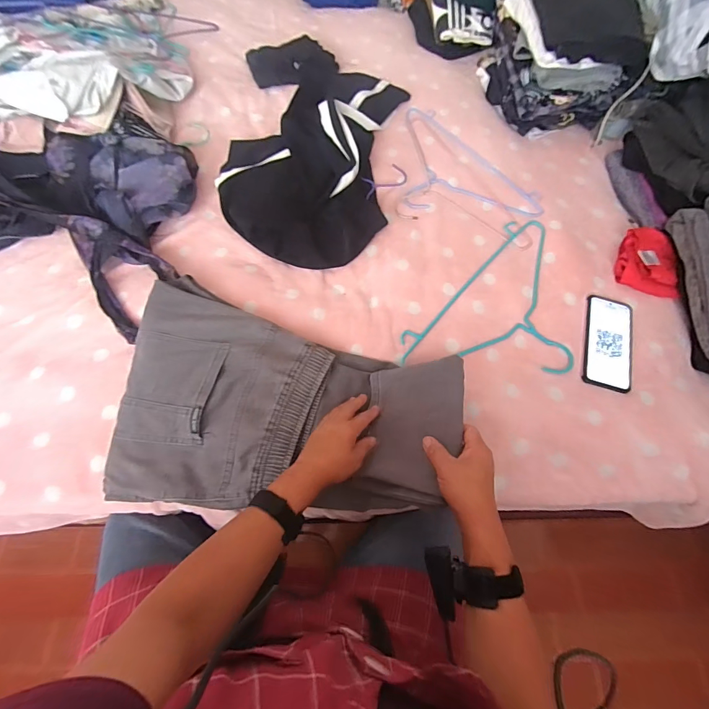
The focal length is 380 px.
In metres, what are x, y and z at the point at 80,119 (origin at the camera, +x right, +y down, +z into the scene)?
(-0.525, -0.449, 0.725)

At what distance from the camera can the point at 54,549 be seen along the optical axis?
3.186ft

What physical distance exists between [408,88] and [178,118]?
1.725 feet

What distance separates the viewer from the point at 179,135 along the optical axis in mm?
770

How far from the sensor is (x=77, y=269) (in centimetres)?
66.6

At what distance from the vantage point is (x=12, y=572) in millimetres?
937

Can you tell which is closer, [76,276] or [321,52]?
[76,276]

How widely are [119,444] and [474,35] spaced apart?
117.6cm

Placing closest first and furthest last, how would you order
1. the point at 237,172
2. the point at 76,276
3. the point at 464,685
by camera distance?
the point at 464,685 → the point at 76,276 → the point at 237,172

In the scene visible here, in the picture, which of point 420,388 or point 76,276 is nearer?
point 420,388

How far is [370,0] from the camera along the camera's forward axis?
1.074 meters

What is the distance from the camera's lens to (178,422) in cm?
54.4

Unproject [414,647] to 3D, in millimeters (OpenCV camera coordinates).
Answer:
(72, 351, 453)

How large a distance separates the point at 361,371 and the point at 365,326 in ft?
0.259

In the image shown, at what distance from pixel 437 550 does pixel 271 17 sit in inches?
51.56

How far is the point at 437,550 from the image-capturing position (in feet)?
1.451

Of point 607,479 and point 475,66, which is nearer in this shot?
point 607,479

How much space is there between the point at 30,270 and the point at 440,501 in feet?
2.538

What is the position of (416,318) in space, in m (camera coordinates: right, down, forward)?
(0.105, -0.062, 0.642)

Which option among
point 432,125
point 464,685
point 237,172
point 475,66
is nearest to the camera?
point 464,685

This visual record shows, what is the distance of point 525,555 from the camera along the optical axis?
1.031 metres

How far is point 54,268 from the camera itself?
67.0cm

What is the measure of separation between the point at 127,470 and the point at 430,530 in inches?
17.64
